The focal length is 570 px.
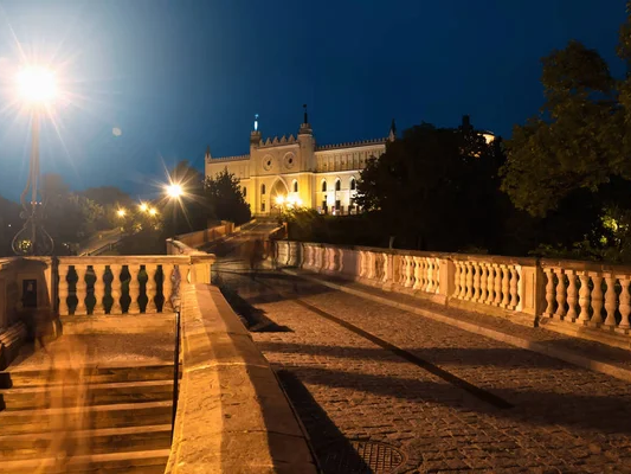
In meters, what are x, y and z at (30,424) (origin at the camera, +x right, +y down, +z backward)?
(-3.49, 2.30, -7.02)

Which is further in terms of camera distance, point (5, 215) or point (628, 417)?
point (5, 215)

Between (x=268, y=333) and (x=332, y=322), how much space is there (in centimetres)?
165

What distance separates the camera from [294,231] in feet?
171

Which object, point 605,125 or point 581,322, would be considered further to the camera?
point 605,125

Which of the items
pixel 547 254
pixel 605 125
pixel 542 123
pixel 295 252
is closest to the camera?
pixel 605 125

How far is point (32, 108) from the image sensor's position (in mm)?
13009

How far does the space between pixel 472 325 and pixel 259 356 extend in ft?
21.1

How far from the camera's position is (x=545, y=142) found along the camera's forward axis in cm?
1358

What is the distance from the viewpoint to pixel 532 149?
1401 centimetres

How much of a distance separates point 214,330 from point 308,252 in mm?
21020

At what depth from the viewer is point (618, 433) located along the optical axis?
4.56 metres

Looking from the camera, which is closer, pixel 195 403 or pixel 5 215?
pixel 195 403

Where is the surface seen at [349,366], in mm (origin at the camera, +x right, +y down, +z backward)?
(433, 1629, -7104)

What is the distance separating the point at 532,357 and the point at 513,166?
868 cm

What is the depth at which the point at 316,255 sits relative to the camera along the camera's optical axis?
2421 centimetres

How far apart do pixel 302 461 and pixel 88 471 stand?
5.17m

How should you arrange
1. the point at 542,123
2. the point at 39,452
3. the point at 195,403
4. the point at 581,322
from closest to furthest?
1. the point at 195,403
2. the point at 39,452
3. the point at 581,322
4. the point at 542,123

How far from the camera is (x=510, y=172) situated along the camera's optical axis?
15620 millimetres

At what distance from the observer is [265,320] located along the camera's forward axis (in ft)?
36.2

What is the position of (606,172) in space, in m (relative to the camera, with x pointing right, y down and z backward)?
(6.71, -1.49, -12.86)

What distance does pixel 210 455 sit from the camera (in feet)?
7.25

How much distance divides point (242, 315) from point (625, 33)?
30.9ft
